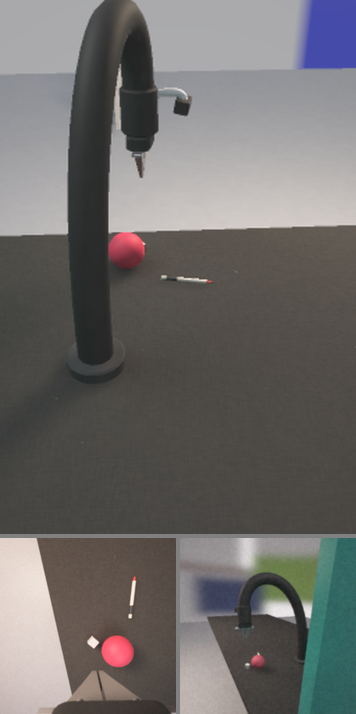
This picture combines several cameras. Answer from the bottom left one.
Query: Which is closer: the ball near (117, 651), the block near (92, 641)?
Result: the ball
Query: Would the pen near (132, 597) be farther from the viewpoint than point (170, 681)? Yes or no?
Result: no
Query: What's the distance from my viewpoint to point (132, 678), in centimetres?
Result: 31.3 centimetres
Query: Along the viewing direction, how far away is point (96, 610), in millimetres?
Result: 279 millimetres
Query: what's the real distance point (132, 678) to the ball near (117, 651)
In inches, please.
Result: 5.6 inches
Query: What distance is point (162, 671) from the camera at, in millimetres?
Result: 316 millimetres
